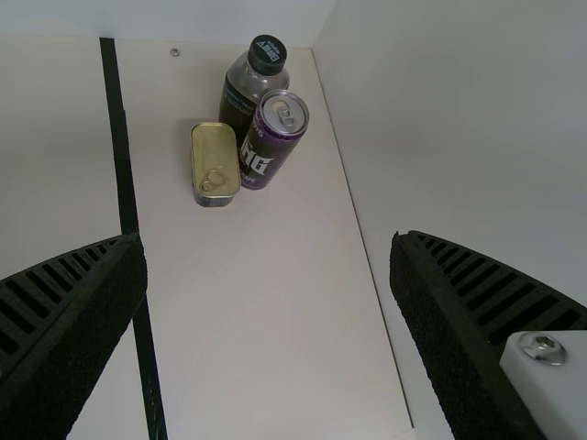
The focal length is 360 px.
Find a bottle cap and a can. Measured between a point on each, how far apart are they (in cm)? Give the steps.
Bottle cap: at (268, 54), depth ≈ 37.1 cm
Can: at (282, 115), depth ≈ 37.2 cm
Offset in the image plane ≈ 6.4 cm
Depth offset = 37.2 − 37.1 = 0.1 cm
Total distance = √(offset in the image plane² + depth offset²) = √(6.4² + 0.1²) = 6.4 cm
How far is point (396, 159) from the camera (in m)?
0.46
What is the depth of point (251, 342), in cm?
44.0
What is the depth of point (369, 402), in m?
0.47
